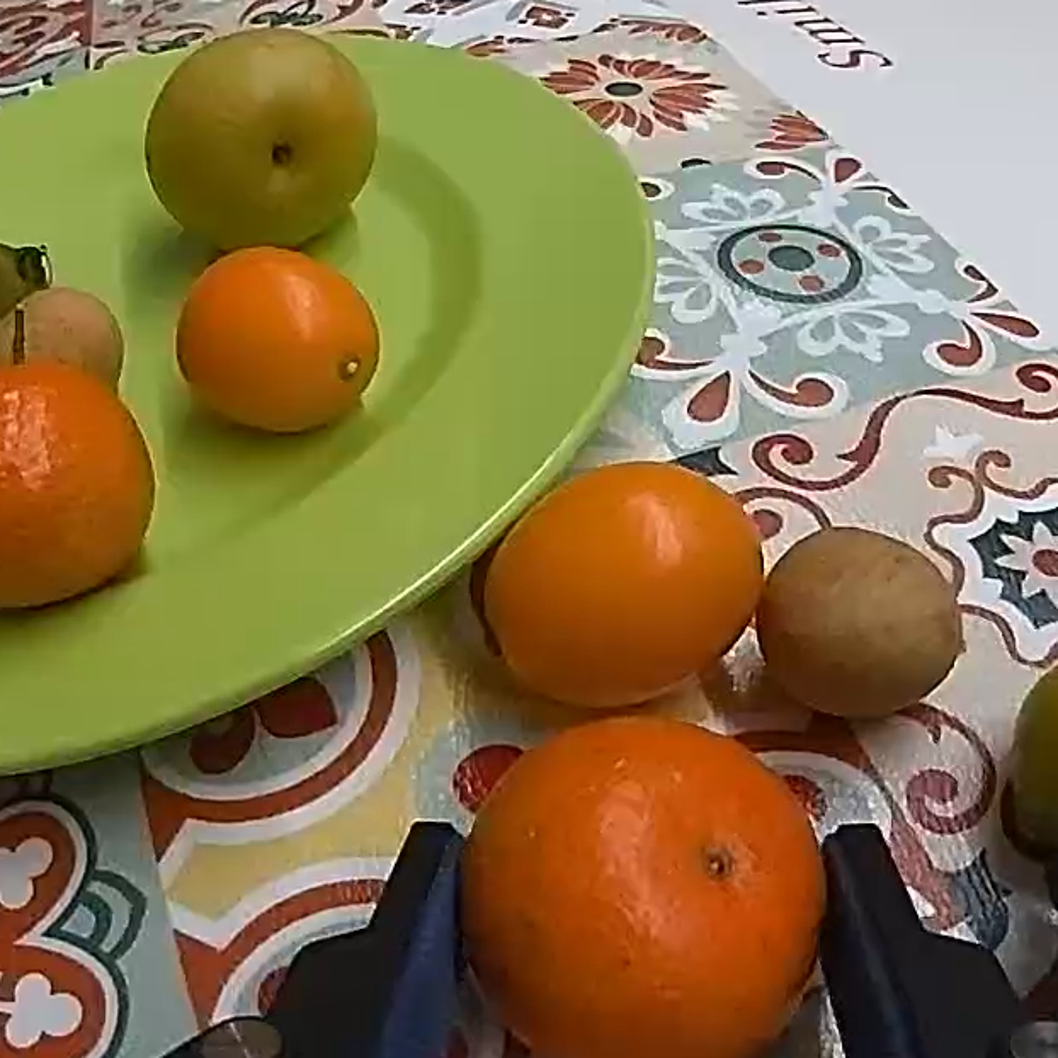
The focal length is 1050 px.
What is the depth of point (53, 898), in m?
0.126
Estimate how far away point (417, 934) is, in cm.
9.4
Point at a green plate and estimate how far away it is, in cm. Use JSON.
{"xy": [499, 247], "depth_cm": 19.6}
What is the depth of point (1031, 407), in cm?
19.5
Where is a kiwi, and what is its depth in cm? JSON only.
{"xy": [858, 616], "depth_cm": 13.4}
